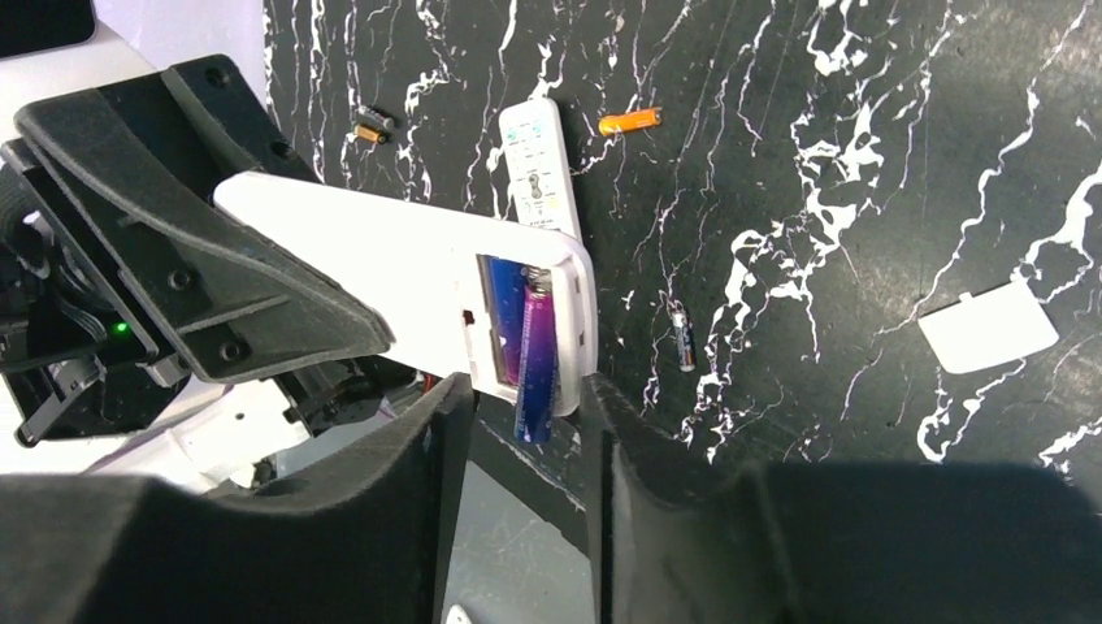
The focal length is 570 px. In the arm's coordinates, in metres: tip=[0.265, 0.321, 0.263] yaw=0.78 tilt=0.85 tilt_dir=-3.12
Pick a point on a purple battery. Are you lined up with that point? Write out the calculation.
Purple battery: pixel (536, 351)
Going straight down, the gripper lands at: (522, 384)
Gap right in the picture ≈ 0.004 m
Gap up in the picture ≈ 0.010 m
Picture right, in the arm's axes = (cos(yaw), sin(yaw)) = (cos(0.78), sin(0.78)) = (0.711, 0.703)
Picture up, in the arm's axes = (-sin(yaw), cos(yaw)) = (-0.703, 0.711)
Move = gap right × picture right + gap up × picture up = 0.004 × (0.711, 0.703) + 0.010 × (-0.703, 0.711) = (-0.004, 0.010) m
New position = tip + move = (0.265, 0.321) + (-0.004, 0.010) = (0.261, 0.331) m
Length of the move = √((-0.004)² + 0.010²) = 0.011 m
Lined up (within 0.02 m)? 0.011 < 0.02, so yes
